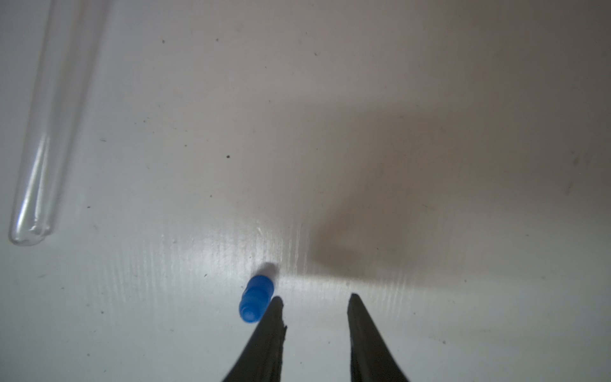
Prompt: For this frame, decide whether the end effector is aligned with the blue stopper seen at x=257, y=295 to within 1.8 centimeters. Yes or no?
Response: no

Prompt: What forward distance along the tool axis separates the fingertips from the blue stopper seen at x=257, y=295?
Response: 12 millimeters

